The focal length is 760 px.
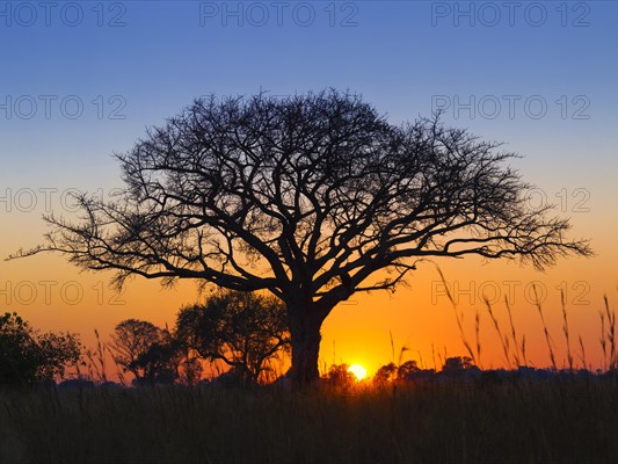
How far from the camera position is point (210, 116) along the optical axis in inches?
905

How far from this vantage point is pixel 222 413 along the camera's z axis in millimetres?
7735

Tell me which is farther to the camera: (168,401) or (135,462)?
(168,401)

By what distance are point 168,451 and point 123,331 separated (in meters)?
51.1

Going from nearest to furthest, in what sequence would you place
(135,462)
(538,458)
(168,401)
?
1. (538,458)
2. (135,462)
3. (168,401)

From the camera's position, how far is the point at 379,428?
6919mm

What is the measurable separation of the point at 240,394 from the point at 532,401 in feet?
10.7

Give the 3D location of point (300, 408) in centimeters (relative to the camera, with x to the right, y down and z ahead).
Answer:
(-8, 182, 784)

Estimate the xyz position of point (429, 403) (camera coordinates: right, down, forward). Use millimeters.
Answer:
(1245, 1766, 7841)

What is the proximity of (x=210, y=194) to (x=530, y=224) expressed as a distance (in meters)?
10.3

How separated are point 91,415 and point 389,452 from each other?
3.62 m

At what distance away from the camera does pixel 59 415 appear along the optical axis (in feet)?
26.4

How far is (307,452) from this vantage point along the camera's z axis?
634cm

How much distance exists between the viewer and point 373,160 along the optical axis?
76.8 ft

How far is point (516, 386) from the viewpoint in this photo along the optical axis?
756cm

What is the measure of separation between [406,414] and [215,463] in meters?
1.99

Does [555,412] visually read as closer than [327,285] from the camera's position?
Yes

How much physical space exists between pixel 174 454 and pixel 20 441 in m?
2.14

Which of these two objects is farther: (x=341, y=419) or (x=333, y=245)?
(x=333, y=245)

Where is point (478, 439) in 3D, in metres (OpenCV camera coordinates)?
(1.39, 1.70, 6.25)

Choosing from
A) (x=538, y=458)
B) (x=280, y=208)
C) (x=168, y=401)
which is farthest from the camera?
(x=280, y=208)

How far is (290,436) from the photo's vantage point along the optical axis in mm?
6634

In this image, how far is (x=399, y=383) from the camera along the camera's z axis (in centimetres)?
917
